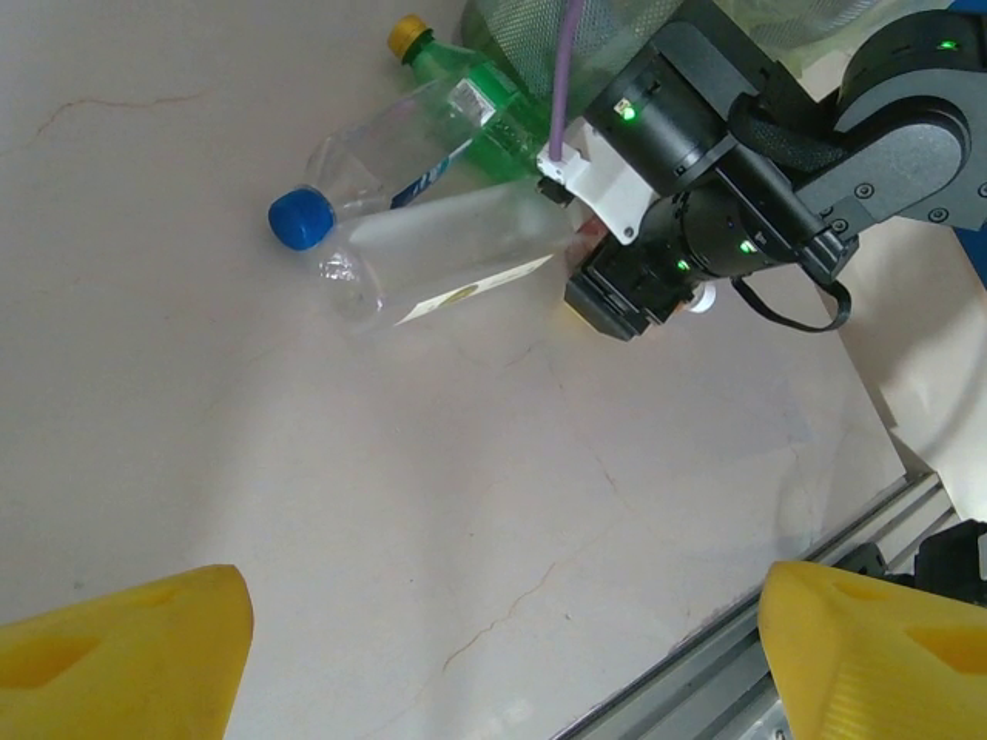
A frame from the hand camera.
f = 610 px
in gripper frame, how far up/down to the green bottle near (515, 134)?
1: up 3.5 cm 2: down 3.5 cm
1
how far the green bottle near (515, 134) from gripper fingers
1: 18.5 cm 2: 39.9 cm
2
